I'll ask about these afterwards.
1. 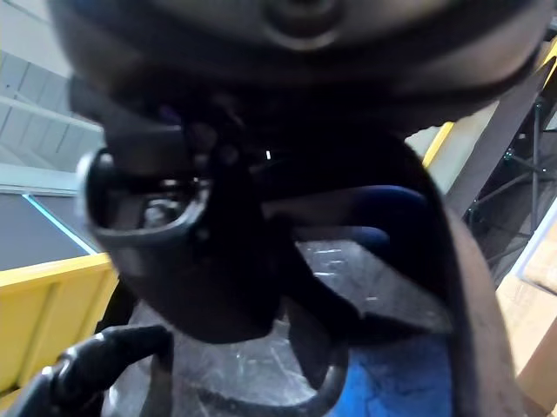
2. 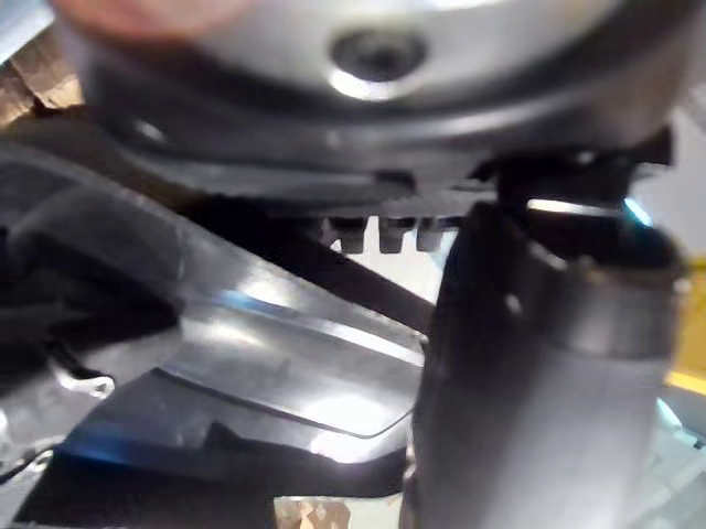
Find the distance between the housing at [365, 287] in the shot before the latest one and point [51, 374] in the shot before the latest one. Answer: Roughly 10.6 cm
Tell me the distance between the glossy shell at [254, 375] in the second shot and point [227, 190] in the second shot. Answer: Roughly 9.1 cm
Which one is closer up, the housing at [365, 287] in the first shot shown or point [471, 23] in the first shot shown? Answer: Point [471, 23] in the first shot shown
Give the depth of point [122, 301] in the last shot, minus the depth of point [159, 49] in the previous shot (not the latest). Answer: 6.8 cm
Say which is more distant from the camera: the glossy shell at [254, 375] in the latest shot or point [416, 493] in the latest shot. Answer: The glossy shell at [254, 375] in the latest shot
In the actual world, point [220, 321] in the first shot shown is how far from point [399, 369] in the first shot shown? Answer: Roughly 4.8 cm
